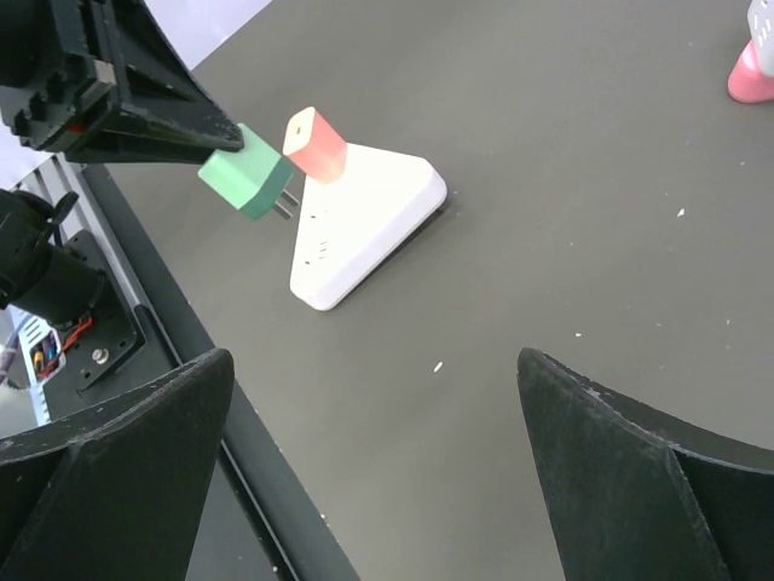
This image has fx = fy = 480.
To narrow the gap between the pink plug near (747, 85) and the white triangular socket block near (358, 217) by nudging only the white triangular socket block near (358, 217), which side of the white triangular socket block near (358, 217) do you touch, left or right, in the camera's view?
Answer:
Left
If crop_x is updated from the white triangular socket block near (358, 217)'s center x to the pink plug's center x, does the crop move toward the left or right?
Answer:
Right
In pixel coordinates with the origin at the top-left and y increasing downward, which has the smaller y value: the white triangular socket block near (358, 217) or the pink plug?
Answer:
The pink plug
